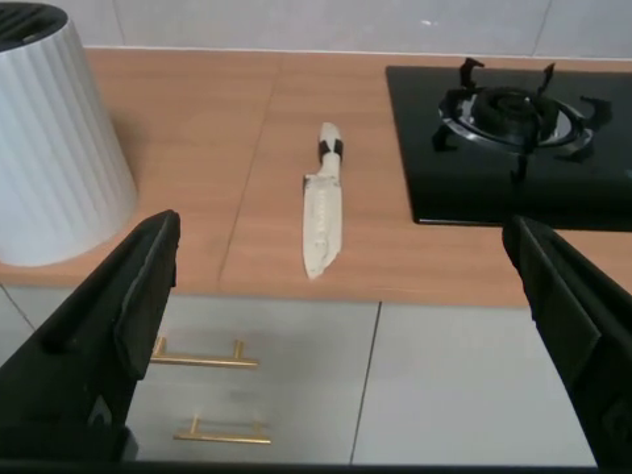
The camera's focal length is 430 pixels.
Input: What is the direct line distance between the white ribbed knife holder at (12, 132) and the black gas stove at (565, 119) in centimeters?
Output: 70.2 centimeters
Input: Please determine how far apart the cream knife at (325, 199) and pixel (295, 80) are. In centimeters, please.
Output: 34.4 centimeters
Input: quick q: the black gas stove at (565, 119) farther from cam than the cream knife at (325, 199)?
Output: yes
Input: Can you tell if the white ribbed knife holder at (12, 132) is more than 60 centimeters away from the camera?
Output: no
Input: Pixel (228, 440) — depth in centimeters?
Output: 76.8 centimeters
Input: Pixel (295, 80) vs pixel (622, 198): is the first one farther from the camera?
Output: yes
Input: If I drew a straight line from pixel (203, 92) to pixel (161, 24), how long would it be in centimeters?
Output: 24.8 centimeters
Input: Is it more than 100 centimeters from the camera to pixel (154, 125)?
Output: no
